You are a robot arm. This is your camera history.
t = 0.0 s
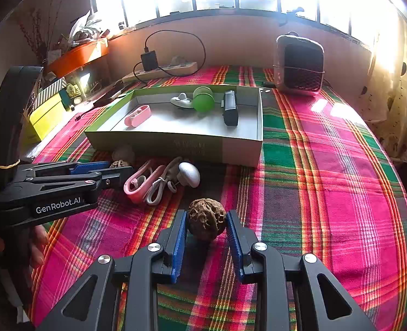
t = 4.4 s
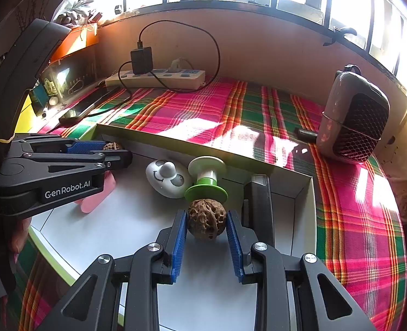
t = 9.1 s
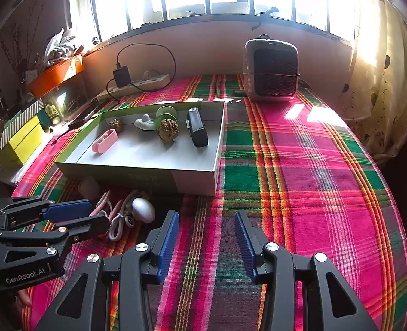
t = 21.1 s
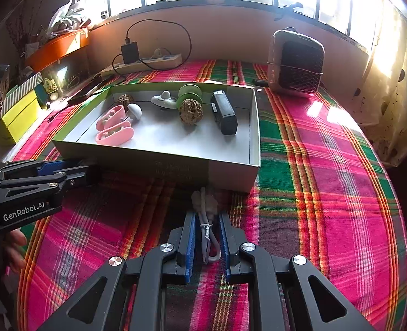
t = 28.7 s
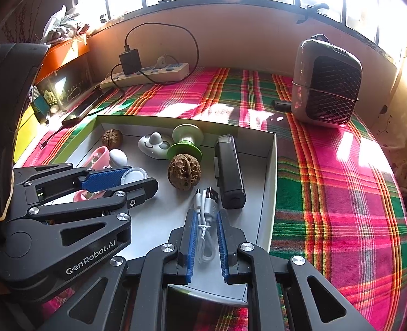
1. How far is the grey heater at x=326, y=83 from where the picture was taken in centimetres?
15.8 cm, roughly.
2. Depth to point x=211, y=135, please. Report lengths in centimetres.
About 17.5 cm.
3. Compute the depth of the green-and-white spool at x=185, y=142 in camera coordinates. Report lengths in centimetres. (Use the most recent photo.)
Somewhere near 16.0 cm.
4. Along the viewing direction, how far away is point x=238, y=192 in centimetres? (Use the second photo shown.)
About 15.4 cm.
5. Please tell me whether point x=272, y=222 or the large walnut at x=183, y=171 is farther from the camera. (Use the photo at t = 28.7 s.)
Farther: the large walnut at x=183, y=171
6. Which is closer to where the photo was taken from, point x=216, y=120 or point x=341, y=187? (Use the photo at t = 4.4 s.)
Closer: point x=341, y=187
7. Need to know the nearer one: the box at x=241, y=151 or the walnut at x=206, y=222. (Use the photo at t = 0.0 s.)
The walnut, it seems.
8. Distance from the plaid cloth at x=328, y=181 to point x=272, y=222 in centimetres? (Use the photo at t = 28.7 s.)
Around 11.5 cm.
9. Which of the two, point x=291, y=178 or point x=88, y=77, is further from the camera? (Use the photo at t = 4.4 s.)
Point x=88, y=77 is the more distant one.
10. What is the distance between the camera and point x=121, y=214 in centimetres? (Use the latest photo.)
Point x=121, y=214 sits about 8.3 cm away.
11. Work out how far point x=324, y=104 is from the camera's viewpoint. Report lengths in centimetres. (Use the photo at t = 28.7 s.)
Around 18.0 cm.
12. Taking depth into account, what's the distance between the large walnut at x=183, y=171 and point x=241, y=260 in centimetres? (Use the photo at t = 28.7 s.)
Roughly 8.6 cm in a straight line.
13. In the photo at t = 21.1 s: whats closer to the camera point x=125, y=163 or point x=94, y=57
Point x=125, y=163 is nearer the lens.
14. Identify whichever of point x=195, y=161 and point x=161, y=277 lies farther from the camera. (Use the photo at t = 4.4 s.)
Point x=195, y=161, by depth.
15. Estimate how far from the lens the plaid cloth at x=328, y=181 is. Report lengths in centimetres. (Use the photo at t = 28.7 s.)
Around 15.1 cm.
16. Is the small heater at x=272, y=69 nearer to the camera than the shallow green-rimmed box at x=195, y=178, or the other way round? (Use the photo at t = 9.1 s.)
Going with the shallow green-rimmed box.
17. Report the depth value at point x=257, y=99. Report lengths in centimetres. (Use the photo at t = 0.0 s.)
25.2 cm.
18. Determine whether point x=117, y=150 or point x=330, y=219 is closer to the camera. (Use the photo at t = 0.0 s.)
Point x=330, y=219 is the nearer one.
